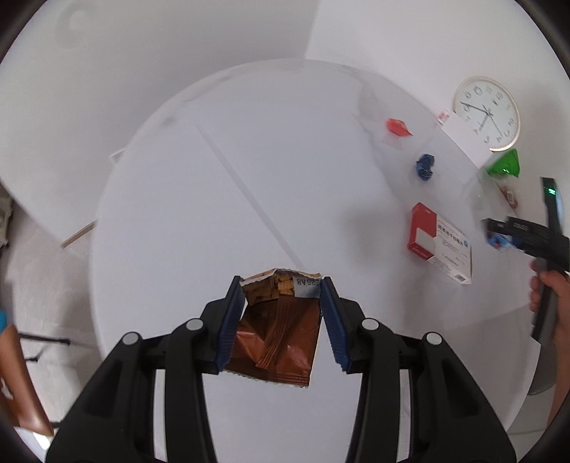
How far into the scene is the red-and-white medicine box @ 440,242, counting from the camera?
about 25.7 cm

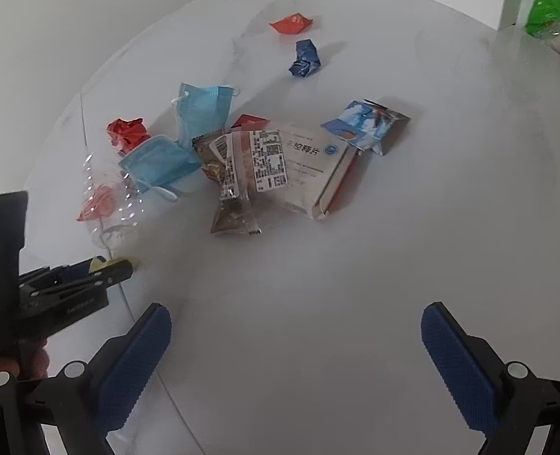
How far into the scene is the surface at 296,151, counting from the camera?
about 27.6 cm

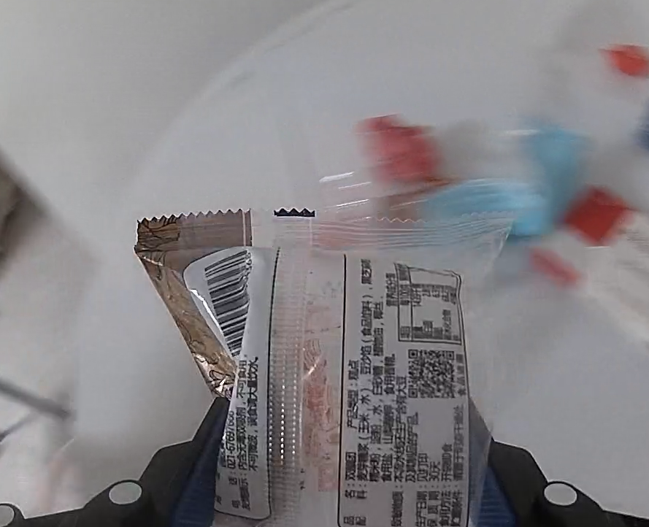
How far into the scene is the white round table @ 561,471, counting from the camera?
about 21.2 cm

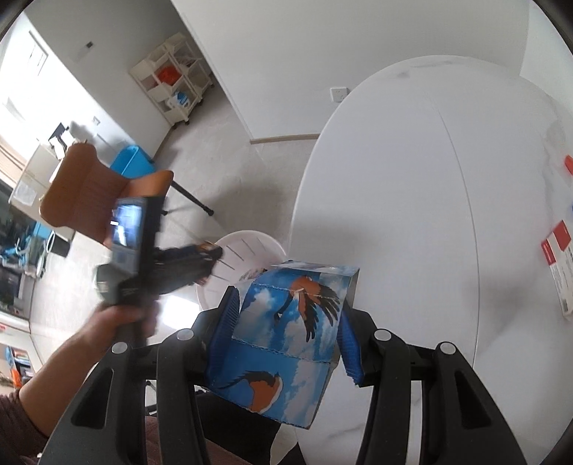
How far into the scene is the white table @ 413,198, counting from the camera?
about 26.3 cm

